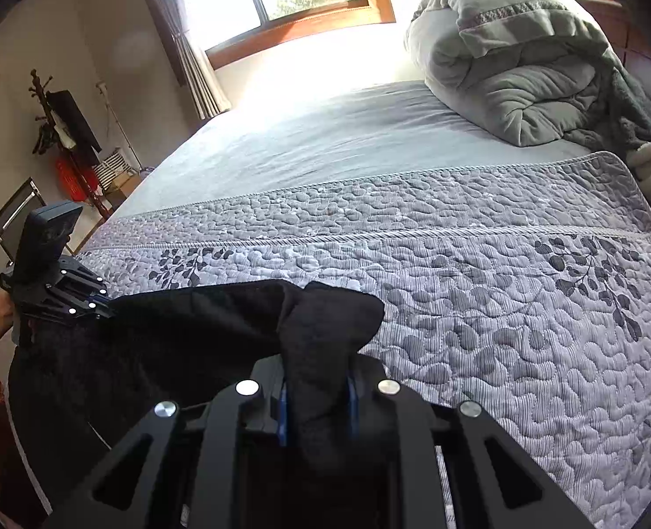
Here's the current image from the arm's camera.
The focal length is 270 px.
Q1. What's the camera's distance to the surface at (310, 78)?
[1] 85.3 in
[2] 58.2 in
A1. 2

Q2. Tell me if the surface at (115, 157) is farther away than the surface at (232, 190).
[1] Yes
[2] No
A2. 1

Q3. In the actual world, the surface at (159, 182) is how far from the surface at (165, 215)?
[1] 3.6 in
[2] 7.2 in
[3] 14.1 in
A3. 3

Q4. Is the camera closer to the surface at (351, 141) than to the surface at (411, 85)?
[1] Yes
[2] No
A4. 1

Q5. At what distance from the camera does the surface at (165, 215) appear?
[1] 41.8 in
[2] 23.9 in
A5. 2

